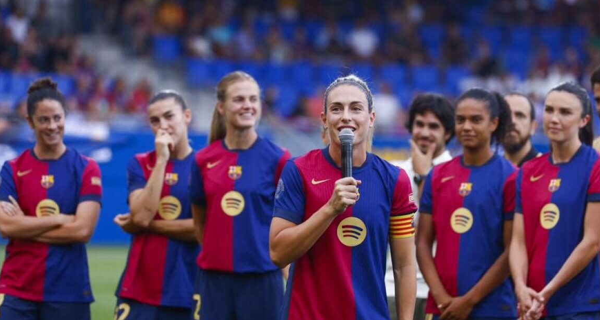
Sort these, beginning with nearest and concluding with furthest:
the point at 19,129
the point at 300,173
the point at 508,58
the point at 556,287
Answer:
1. the point at 300,173
2. the point at 556,287
3. the point at 19,129
4. the point at 508,58

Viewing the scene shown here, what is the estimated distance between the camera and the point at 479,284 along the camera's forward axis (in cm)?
1137

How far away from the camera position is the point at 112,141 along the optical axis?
32150mm

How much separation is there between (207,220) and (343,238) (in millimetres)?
3788

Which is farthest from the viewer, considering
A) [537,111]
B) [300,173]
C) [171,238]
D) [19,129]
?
[537,111]

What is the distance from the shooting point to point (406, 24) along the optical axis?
168 feet

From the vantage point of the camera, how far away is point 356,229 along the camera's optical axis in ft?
29.5

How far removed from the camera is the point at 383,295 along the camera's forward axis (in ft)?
29.8

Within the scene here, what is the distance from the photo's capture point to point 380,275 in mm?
9086

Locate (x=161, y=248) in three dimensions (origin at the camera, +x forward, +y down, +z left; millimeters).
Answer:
(13231, 631, 987)

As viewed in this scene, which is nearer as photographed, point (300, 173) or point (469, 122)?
point (300, 173)

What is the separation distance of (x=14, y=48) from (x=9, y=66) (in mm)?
526

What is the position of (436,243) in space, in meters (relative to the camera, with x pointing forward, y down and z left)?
(11.92, 0.53, -0.88)

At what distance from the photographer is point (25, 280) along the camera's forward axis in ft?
41.0

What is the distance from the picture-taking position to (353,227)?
29.4 feet

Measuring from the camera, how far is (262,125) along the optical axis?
112ft

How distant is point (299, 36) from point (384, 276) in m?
39.5

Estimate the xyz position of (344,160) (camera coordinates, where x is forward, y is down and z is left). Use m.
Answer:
(8.25, 0.00, -0.20)

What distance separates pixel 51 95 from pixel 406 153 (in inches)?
843

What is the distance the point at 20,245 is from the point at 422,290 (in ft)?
9.16

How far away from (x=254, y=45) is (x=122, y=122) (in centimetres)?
1424

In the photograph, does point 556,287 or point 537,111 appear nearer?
point 556,287
